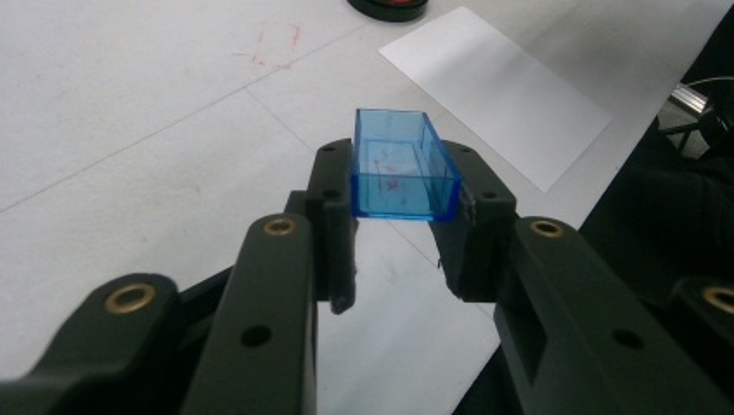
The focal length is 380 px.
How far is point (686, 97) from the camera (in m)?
1.198
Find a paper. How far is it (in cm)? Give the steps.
Location: (513, 101)
Edge pixels: (426, 25), (577, 154)
Span in the image = √((577 - 426)² + (154 - 25)²) = 199 px
True span ≈ 14.5 cm
Distance = focal length × true span / span in the image = 380 × 14.5 / 199 = 27.7 cm
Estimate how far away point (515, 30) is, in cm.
30.4
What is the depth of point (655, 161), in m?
0.289
